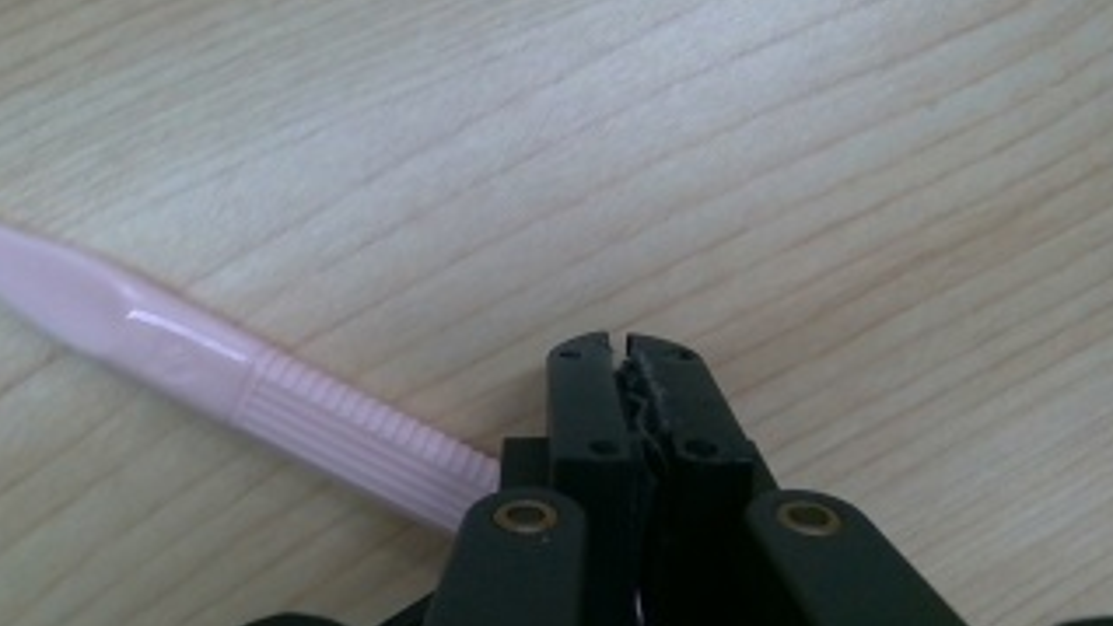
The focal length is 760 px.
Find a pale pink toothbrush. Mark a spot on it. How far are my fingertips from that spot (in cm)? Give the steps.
Where the fingertips would meet: pixel (611, 432), depth ≈ 11.2 cm
Pale pink toothbrush: pixel (176, 361), depth ≈ 10.3 cm
Forward = object depth − fingertip depth = 10.3 − 11.2 = -0.9 cm
Right of the fingertips ≈ -6.0 cm
Down from the fingertips ≈ -1.0 cm
Distance = √(forward² + right² + down²) = √((-0.9)² + (-6.0)² + (-1.0)²) = 6.1 cm
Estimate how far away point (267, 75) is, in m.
0.103
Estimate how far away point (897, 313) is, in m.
0.117
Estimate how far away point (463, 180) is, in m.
0.107
